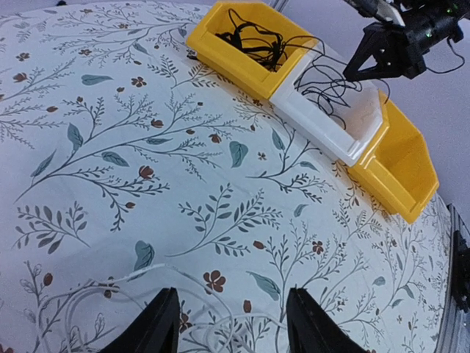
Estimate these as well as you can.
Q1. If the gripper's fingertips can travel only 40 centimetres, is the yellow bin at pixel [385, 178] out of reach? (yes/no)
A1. no

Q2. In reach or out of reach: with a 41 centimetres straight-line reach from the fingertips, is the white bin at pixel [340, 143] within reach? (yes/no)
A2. yes

